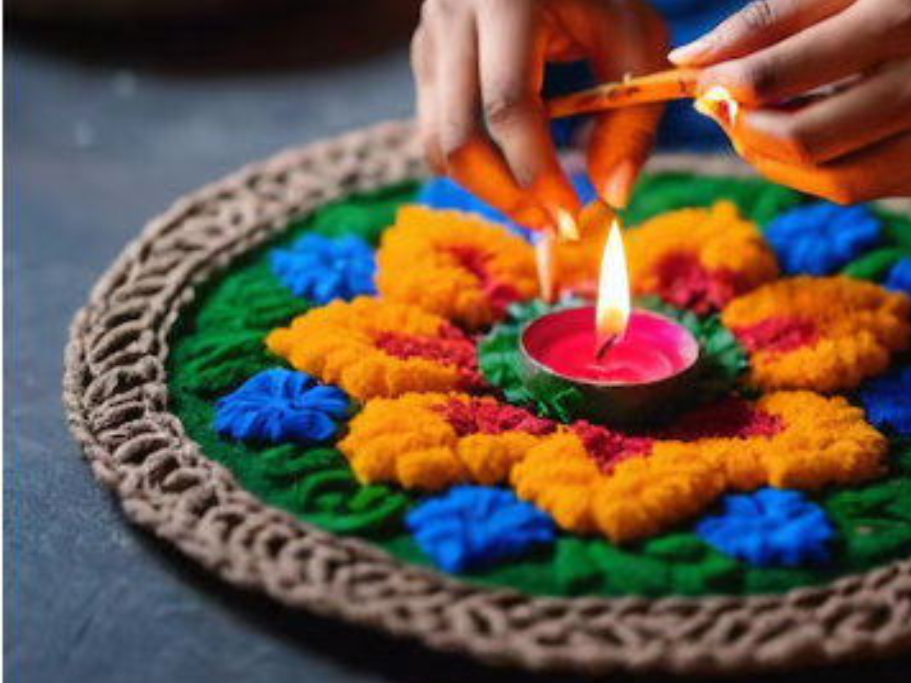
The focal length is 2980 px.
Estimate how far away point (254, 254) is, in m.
1.015
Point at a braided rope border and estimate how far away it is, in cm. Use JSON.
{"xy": [602, 630], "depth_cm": 83.5}
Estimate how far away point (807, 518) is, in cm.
87.4
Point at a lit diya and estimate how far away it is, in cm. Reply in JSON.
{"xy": [610, 354], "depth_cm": 94.9}
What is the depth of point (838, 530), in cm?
87.9
